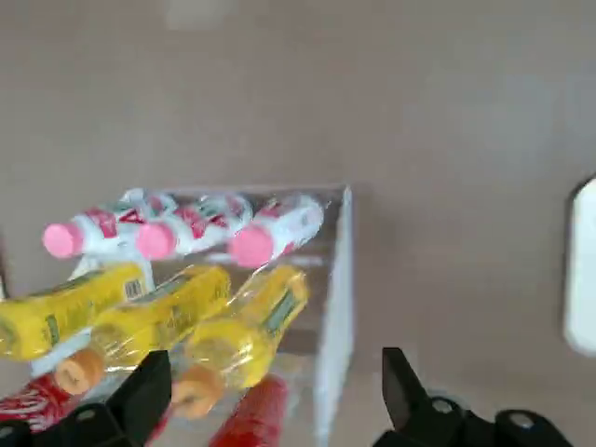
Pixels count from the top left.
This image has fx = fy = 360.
From the lens, point 280,69 is about 50.0 cm away.
The distance from the camera to point 412,260 comes out to 49.7 cm.
The distance from point 10,304 to point 412,260 is 46.4 cm.
